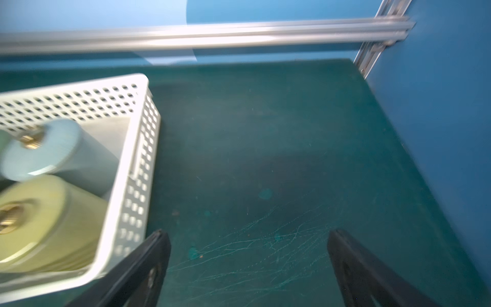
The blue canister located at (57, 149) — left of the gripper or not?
yes
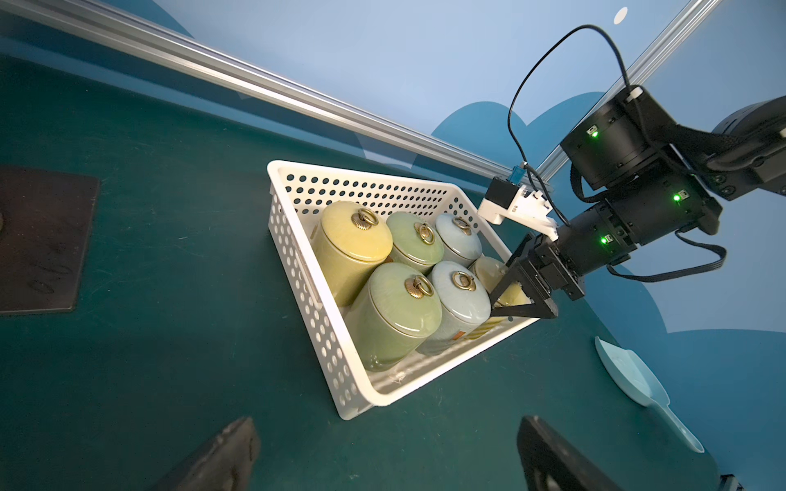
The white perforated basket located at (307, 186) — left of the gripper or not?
yes
